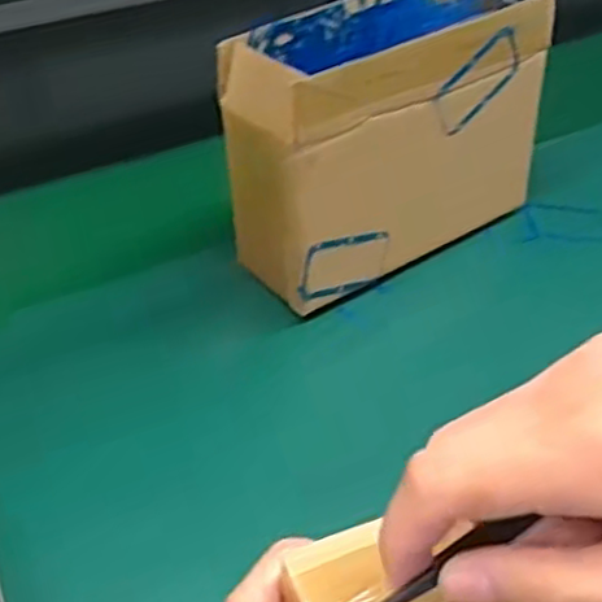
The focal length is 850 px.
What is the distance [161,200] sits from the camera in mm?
538

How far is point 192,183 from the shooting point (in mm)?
541

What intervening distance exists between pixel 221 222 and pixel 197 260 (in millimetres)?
29

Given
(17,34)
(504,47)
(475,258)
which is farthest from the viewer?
(17,34)

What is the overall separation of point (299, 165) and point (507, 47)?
151 millimetres

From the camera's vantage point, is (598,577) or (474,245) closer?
(598,577)

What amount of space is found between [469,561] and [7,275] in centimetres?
37.6

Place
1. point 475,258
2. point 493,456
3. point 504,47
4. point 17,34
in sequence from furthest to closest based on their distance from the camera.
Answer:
point 17,34
point 475,258
point 504,47
point 493,456

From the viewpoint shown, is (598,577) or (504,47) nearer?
(598,577)

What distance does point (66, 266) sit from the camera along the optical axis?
52.1 centimetres

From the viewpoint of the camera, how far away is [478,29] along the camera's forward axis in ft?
1.537

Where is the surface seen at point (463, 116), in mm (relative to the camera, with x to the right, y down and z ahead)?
(96, -109, 500)

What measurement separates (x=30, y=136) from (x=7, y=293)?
49.3 centimetres

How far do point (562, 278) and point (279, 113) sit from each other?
255 mm

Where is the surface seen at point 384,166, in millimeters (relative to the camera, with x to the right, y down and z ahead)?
(48, -77, 485)

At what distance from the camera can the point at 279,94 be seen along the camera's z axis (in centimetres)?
42.2

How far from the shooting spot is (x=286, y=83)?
41.7 cm

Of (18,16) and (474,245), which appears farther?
(18,16)

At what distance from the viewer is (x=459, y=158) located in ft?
1.684

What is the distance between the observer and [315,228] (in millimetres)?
472

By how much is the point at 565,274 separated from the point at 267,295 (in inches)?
8.21

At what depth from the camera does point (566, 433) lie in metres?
0.196

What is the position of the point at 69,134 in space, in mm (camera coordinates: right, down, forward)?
(-263, -189, 951)
